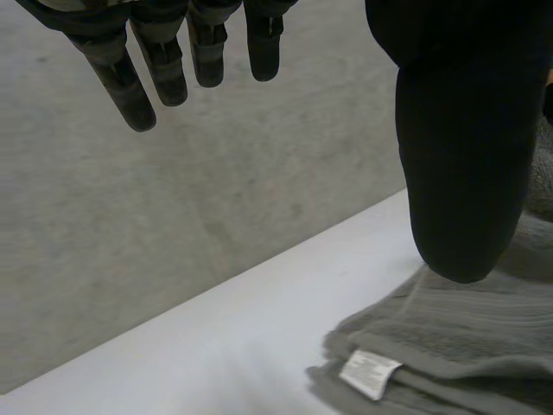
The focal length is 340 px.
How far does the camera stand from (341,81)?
0.811m

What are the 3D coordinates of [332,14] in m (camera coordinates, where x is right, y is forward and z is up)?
(0.130, 0.800, 0.466)

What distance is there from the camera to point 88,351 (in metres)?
0.592

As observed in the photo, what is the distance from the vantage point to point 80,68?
0.589 m

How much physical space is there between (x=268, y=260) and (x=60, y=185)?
1.350 ft

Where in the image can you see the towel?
(467, 346)

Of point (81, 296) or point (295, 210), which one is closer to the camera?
point (81, 296)

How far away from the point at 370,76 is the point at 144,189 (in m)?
0.604

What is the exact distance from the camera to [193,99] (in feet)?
2.196

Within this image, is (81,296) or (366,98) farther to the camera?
(366,98)

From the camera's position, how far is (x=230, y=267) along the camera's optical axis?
70.0 centimetres

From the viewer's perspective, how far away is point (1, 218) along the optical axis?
1.785ft

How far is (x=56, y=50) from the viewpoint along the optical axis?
0.574 metres

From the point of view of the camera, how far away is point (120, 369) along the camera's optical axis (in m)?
0.490

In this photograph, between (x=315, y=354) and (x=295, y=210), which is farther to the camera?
(x=295, y=210)

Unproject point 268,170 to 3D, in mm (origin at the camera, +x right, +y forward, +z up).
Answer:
(-20, 734, 86)

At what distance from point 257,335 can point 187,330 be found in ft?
0.483

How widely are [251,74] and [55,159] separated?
1.328 ft
